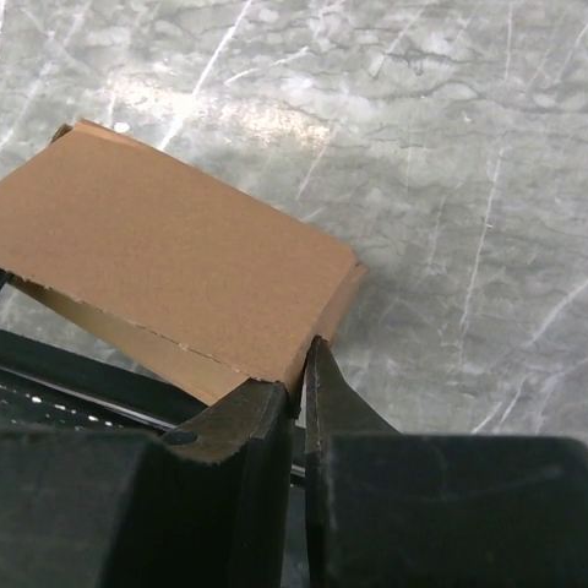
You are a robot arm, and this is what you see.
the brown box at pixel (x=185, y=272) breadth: 68 mm
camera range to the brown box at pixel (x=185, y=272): 134 mm
